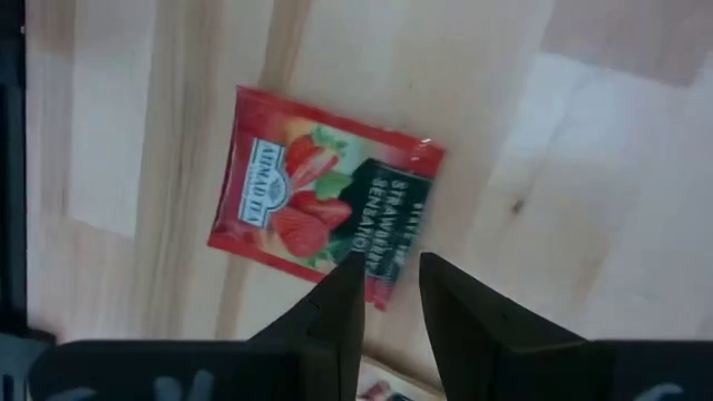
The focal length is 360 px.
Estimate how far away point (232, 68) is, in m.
0.13
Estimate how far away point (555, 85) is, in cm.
11.4
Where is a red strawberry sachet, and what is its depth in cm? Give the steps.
Location: (330, 176)
Edges: (228, 163), (417, 228)
Span in pixels = √((417 − 228)² + (228 − 163)²) = 200 px
True span ≈ 7.4 cm
Distance = focal length × true span ÷ span in pixels = 360 × 7.4 ÷ 200 = 13.3 cm
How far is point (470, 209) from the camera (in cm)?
12.9
